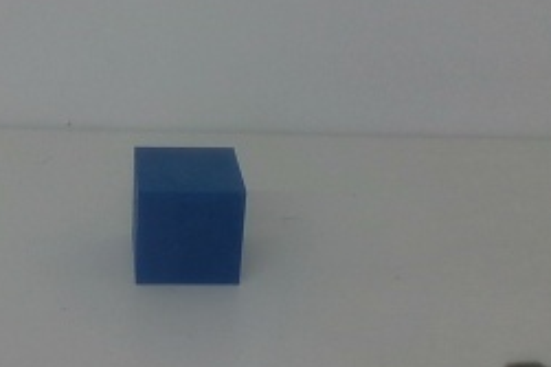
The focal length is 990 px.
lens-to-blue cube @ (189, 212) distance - 0.470 m
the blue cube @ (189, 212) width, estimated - 0.052 m
